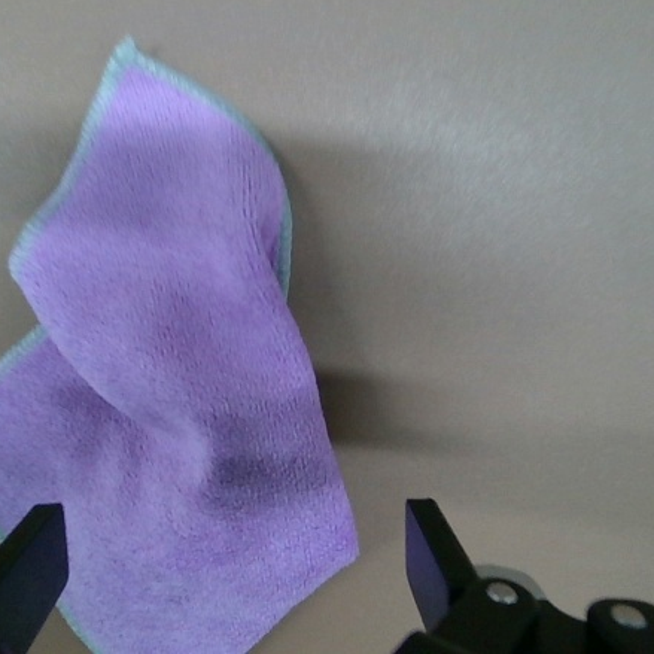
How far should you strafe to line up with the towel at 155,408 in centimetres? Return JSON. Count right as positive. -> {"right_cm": -3.2}
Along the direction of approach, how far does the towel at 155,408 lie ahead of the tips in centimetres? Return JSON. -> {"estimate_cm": 4.6}
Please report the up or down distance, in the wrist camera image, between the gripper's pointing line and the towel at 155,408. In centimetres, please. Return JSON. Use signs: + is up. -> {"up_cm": 1.5}
